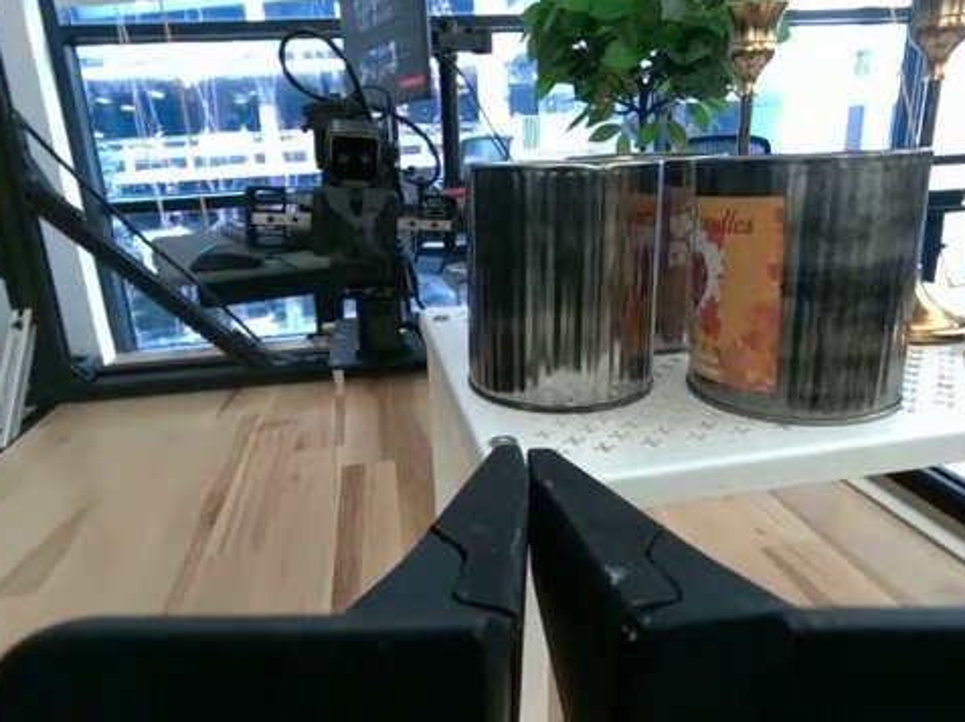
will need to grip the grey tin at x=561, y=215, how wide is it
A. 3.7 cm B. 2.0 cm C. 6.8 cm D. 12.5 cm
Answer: C
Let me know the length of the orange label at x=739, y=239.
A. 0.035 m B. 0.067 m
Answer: B
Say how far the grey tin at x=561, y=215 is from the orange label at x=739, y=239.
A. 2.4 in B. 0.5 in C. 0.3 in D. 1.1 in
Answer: A
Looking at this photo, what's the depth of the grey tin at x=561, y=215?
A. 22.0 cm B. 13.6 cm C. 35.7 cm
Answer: A
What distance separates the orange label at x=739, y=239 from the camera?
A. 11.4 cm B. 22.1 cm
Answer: B
